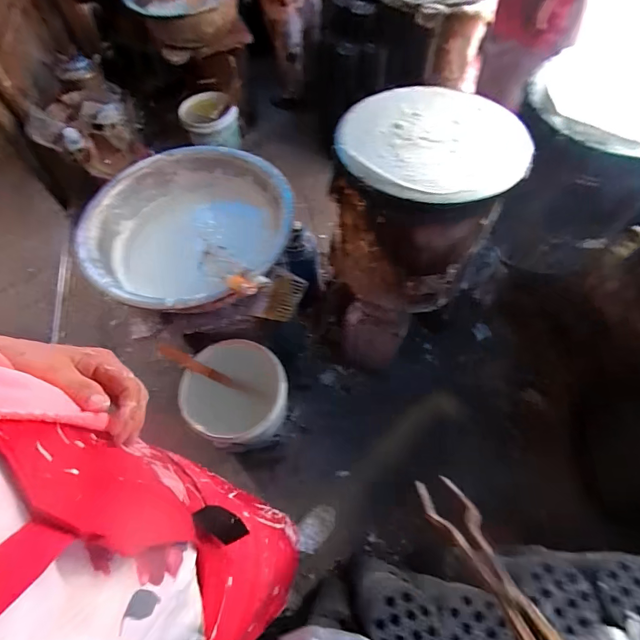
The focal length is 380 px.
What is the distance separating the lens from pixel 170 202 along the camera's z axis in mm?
1075

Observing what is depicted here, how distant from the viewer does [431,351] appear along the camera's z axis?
1513 millimetres

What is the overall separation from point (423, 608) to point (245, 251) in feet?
2.60

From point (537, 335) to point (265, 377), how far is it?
96.7cm

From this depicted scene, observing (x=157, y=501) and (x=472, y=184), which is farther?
(x=472, y=184)

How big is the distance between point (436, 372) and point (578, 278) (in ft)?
1.90

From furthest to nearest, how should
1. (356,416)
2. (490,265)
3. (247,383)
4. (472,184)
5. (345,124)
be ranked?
(356,416)
(490,265)
(247,383)
(345,124)
(472,184)

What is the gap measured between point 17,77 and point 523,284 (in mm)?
2089

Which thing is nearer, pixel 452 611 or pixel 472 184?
pixel 452 611

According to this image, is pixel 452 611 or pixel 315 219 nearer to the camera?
pixel 452 611

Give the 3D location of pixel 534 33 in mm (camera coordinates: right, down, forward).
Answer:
(698, -931, 1245)

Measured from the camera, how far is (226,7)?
5.104ft

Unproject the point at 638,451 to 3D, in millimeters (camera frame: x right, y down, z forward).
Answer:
(881, 362, 1042)

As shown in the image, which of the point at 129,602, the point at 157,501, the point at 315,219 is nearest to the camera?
the point at 129,602

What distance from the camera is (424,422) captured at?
1.30 meters

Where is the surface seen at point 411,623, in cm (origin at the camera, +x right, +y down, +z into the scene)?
(12.8, 42.7, 52.5)

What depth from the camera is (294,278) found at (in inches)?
39.47

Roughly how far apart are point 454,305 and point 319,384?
562mm

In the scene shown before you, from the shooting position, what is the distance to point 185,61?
1.73 m

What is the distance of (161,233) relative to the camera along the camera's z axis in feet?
3.38

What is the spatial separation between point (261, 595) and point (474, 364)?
46.08 inches

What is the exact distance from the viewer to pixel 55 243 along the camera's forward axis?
1.80 metres

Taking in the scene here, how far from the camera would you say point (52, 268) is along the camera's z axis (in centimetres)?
179.4
